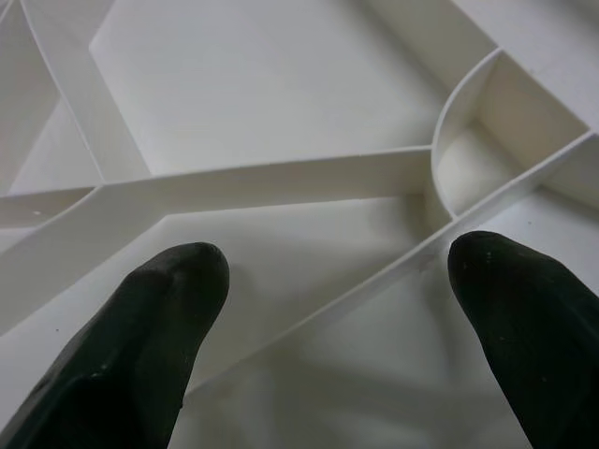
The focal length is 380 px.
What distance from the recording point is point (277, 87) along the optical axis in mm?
146

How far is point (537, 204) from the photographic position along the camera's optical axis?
4.30 inches

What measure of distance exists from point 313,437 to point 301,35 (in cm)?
14.3

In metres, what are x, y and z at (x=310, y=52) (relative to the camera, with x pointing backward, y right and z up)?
(-0.147, 0.003, 0.066)

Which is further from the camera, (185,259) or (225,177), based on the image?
(225,177)

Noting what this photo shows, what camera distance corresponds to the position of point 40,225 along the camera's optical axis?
0.402ft

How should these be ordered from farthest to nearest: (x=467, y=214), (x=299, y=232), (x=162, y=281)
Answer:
(x=299, y=232) > (x=467, y=214) > (x=162, y=281)

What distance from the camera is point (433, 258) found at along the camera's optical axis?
11.0 centimetres

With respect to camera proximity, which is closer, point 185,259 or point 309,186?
point 185,259

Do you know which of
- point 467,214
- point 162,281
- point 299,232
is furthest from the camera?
point 299,232

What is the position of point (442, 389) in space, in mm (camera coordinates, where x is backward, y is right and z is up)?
(-99, 37, -45)

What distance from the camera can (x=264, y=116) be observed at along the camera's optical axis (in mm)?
143

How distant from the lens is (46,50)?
15.7 centimetres

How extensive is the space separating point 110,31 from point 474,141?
0.196 m

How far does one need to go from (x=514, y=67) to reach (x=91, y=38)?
198 mm

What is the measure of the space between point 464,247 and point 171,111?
0.126 metres

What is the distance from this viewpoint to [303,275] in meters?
0.119

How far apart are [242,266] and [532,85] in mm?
96

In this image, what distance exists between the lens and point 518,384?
0.229 feet

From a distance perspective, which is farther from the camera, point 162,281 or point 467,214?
point 467,214

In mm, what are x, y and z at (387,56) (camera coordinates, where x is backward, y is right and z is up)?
(-137, 30, 60)

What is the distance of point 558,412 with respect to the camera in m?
0.060
